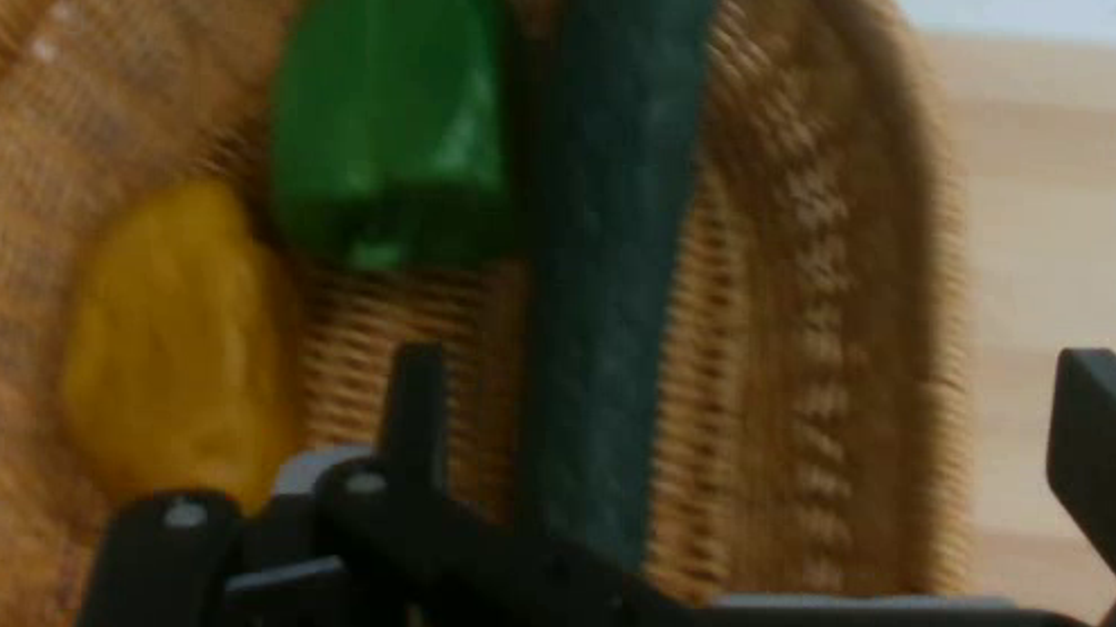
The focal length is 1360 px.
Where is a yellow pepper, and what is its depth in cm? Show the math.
Position in the image: (183, 343)
Edges: (66, 341), (291, 341)
Size in pixels = 291 - 66 = 225 px
Real size ≈ 5.5 cm
Distance = focal length × real size / size in pixels = 1360 × 5.5 / 225 = 33.2 cm
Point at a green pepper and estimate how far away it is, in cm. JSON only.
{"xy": [397, 113], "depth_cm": 33.3}
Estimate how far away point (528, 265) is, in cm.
32.4
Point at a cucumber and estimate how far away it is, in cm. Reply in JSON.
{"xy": [634, 118], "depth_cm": 31.0}
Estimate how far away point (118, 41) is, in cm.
38.6
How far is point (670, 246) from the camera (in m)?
0.31
